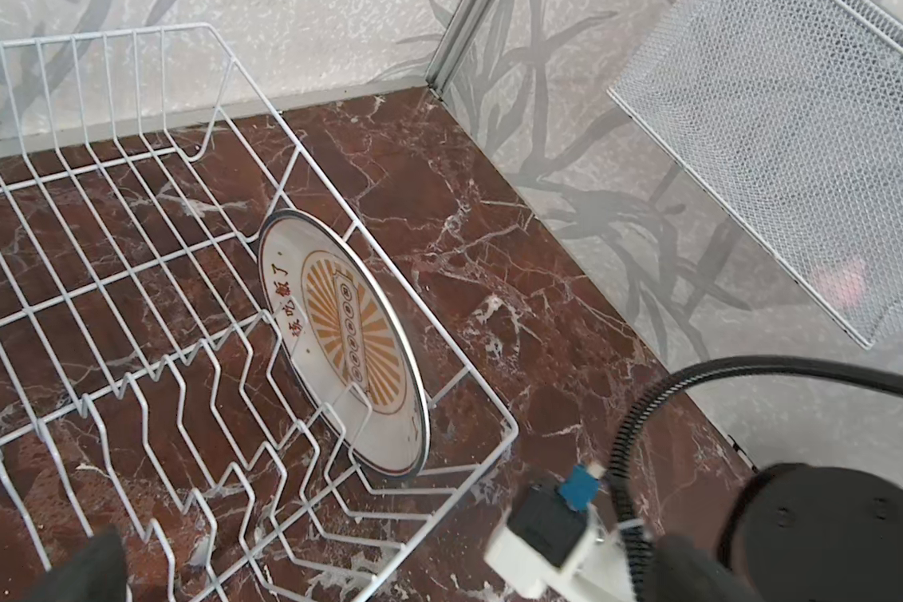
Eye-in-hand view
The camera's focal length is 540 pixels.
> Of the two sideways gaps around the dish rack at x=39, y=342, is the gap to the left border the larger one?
no
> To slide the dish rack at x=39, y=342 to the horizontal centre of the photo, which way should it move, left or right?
right
